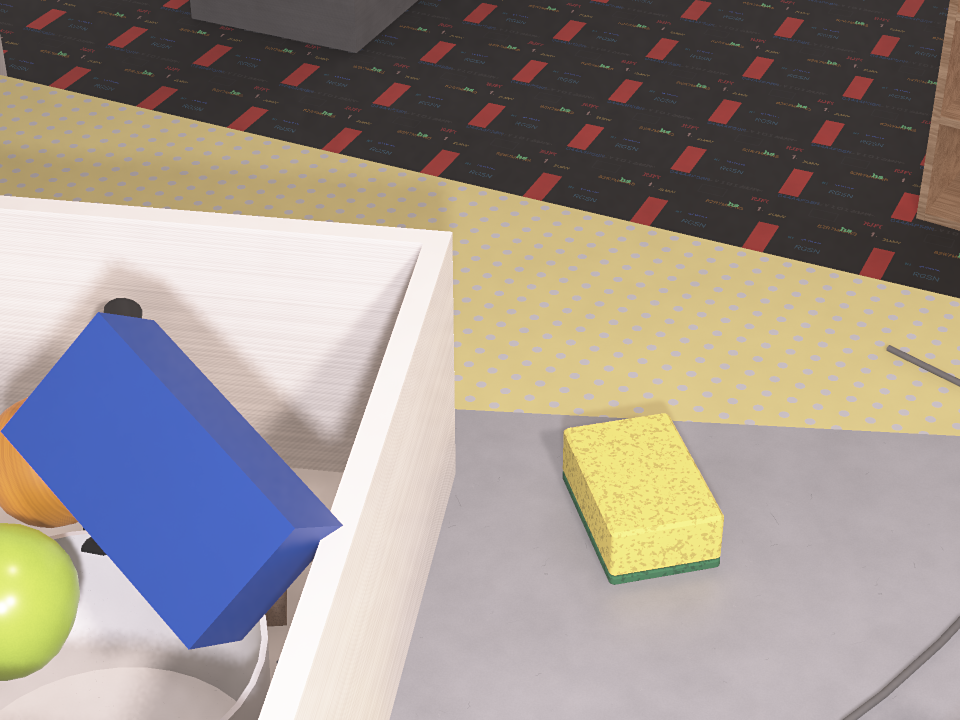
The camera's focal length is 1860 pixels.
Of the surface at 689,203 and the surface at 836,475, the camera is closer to the surface at 836,475.
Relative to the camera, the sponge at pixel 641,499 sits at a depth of 1.04 meters.
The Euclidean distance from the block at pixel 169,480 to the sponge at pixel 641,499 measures 0.33 meters.
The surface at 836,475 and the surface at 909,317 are 0.19 meters apart.
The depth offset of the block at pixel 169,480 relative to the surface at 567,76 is -2.11 meters.
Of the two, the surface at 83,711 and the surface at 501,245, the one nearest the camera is the surface at 83,711.
